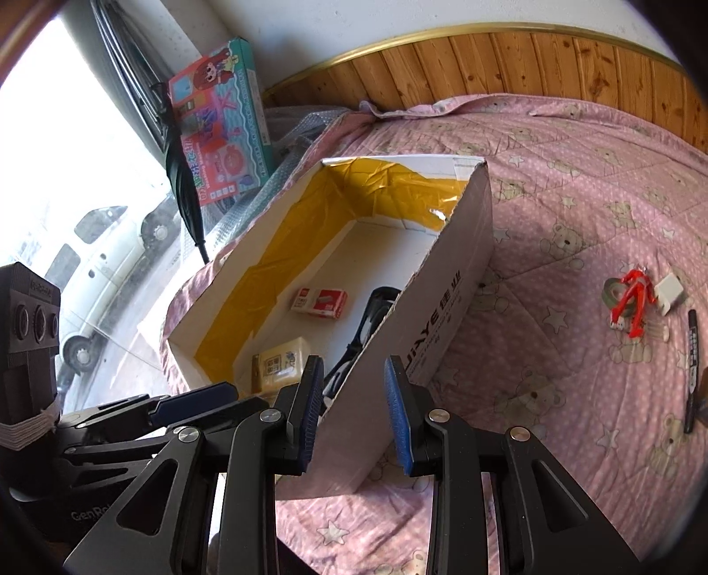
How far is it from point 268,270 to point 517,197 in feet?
1.160

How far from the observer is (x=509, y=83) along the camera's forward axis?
0.378m

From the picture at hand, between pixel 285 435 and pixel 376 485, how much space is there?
0.594 feet

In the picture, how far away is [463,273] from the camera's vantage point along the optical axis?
0.690 ft

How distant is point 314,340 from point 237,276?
0.121 metres

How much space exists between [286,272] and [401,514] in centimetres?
31.0

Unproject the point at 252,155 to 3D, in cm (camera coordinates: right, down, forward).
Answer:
(-27.1, -37.5, 64.3)

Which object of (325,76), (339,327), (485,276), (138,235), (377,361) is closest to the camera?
(377,361)

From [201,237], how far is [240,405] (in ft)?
1.951

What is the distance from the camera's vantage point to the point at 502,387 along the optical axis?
202 mm

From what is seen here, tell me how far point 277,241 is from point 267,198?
34.8 cm

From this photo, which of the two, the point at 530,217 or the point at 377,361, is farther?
the point at 530,217

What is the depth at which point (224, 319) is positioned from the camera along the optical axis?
305mm

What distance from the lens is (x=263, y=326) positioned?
34.9cm

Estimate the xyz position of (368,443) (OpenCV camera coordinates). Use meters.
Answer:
(0.013, 0.110, 0.176)

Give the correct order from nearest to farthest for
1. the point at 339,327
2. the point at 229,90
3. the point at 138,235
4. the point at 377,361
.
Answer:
1. the point at 377,361
2. the point at 339,327
3. the point at 229,90
4. the point at 138,235

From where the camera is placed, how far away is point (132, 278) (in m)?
3.232

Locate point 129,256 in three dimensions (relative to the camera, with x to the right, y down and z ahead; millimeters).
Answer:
(-3587, -589, 3304)

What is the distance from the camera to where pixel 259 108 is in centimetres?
59.8

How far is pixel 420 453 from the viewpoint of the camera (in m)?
0.066

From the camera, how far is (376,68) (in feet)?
1.701

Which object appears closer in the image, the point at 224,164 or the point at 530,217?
the point at 530,217

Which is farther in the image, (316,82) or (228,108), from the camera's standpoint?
(316,82)
